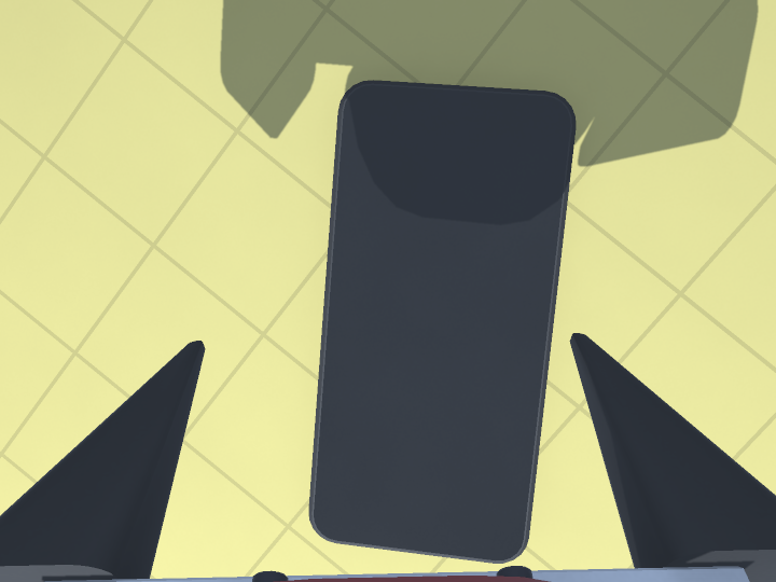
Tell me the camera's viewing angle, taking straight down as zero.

7 deg

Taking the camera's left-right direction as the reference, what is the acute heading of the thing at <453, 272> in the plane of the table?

85 deg

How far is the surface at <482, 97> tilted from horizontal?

2 deg

